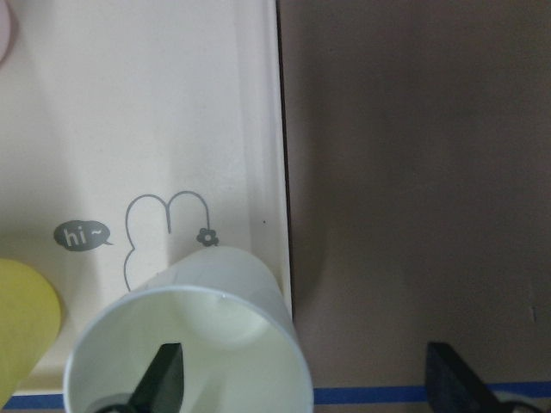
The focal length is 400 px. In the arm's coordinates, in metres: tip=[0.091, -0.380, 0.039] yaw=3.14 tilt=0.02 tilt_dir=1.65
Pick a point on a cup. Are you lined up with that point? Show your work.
Cup: at (217, 303)
Spot straight below the gripper: (308, 351)
Gap right in the picture ≈ -0.044 m
Gap up in the picture ≈ 0.003 m
Picture right, in the arm's axes = (cos(yaw), sin(yaw)) = (cos(3.14), sin(3.14)) = (-1.000, 0.002)
Picture up, in the arm's axes = (-sin(yaw), cos(yaw)) = (-0.002, -1.000)
Move = gap right · picture right + gap up · picture up = -0.044 · (-1.000, 0.002) + 0.003 · (-0.002, -1.000) = (0.044, -0.003) m
Target = tip + move = (0.091, -0.380) + (0.044, -0.003) = (0.135, -0.383) m
Distance to move = √(0.044² + (-0.003)²) = 0.044 m
Lined up (within 0.02 m)? 0.044 ≥ 0.02, so no
